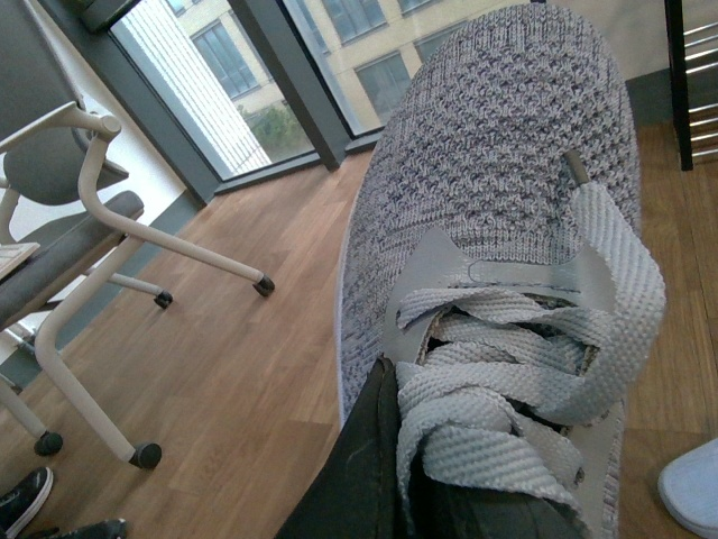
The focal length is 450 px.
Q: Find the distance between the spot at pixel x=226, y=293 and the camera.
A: 144.5 cm.
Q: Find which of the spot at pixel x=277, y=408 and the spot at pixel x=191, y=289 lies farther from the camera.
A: The spot at pixel x=191, y=289.
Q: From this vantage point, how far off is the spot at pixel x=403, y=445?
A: 6.6 cm.
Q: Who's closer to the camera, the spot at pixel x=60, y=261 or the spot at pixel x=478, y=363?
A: The spot at pixel x=478, y=363.
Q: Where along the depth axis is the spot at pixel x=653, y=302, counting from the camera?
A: 6.7 cm.
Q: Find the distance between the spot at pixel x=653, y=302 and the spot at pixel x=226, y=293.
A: 145.7 cm.
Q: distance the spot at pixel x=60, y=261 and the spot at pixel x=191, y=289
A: 75.3 cm.
